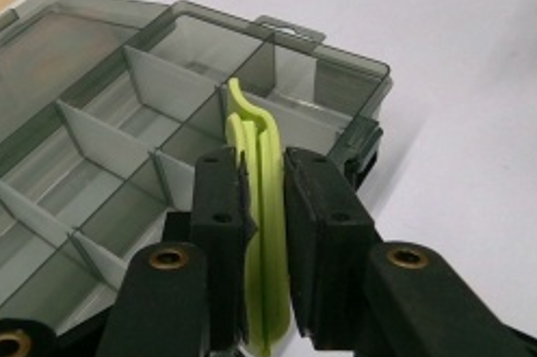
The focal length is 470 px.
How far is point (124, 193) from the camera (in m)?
0.195
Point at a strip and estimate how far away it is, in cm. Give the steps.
Location: (263, 243)
Edges: (250, 103), (275, 341)
Size in pixels = √((275 − 250)² + (341 − 103)²) = 239 px
Physical size ≈ 4.9 cm
Distance from the camera = focal length × physical size ÷ size in pixels = 470 × 4.9 ÷ 239 = 9.6 cm
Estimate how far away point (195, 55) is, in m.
0.289
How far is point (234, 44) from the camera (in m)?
0.263
